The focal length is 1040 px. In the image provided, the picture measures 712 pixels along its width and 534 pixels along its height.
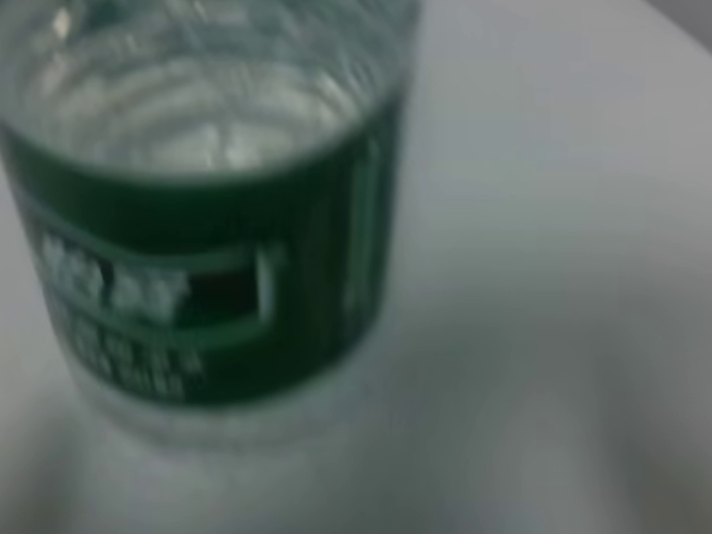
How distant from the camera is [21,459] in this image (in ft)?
0.696

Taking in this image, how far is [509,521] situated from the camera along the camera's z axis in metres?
0.217

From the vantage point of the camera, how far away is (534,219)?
0.890ft

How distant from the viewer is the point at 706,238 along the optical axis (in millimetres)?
271
